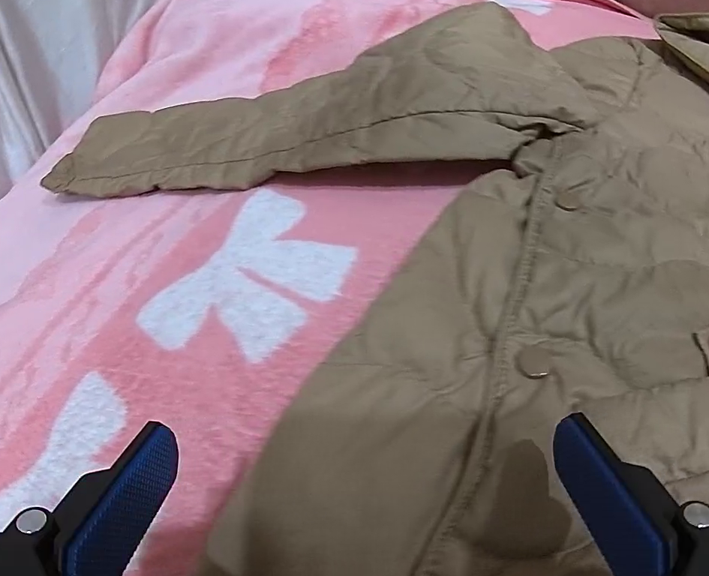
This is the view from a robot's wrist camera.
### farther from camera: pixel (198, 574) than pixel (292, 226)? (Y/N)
N

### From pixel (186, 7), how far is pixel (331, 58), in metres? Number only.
0.226

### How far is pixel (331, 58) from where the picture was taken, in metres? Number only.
0.398

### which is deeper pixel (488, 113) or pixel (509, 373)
pixel (488, 113)

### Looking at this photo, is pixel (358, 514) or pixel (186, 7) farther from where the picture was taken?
pixel (186, 7)

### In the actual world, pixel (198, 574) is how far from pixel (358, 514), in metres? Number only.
0.052

